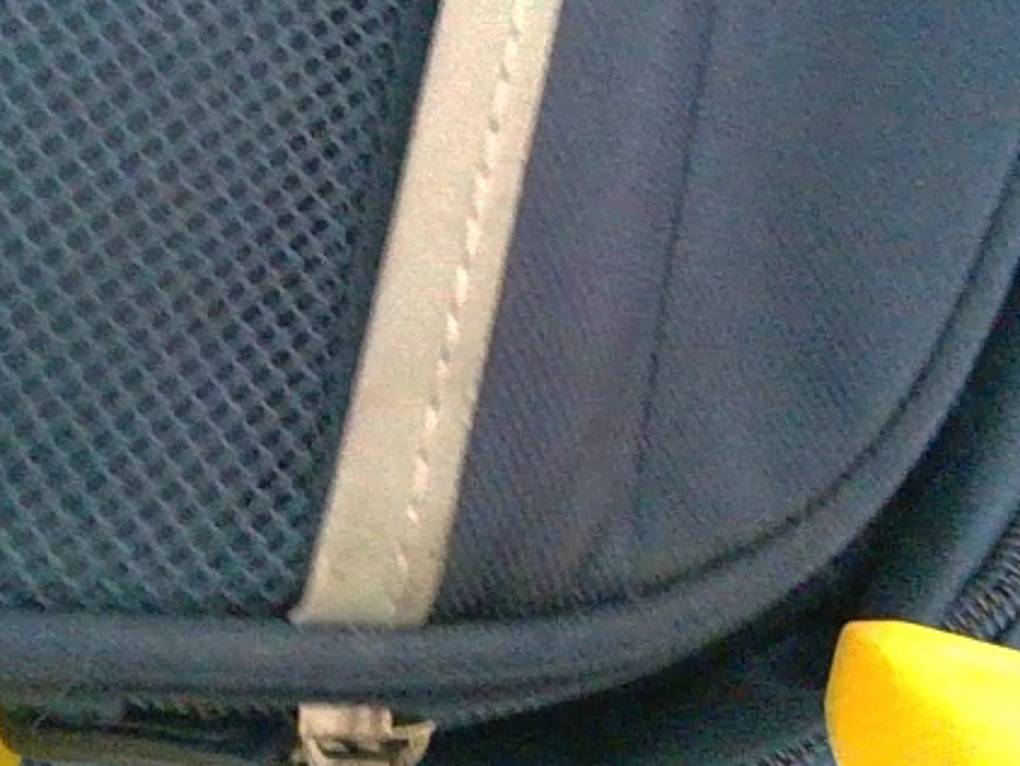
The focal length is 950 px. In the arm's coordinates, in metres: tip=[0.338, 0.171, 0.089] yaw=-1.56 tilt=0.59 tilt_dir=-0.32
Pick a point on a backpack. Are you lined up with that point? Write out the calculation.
Backpack: at (528, 35)
Where the gripper would land: (441, 652)
Error right in the image ≈ 0.004 m
Error up in the image ≈ 0.057 m
Image right, in the arm's axes = (cos(yaw), sin(yaw)) = (cos(-1.56), sin(-1.56)) = (0.011, -1.000)
Image up, in the arm's axes = (-sin(yaw), cos(yaw)) = (1.000, 0.011)
Move = error right * image right + error up * image up = 0.004 * (0.011, -1.000) + 0.057 * (1.000, 0.011) = (0.057, -0.003) m
Goal = tip + move = (0.338, 0.171) + (0.057, -0.003) = (0.395, 0.168) m
Length of the move = sqrt(0.057^2 + (-0.003)^2) = 0.057 m
Lined up (within 0.02 m)? 0.057 >= 0.02, so no
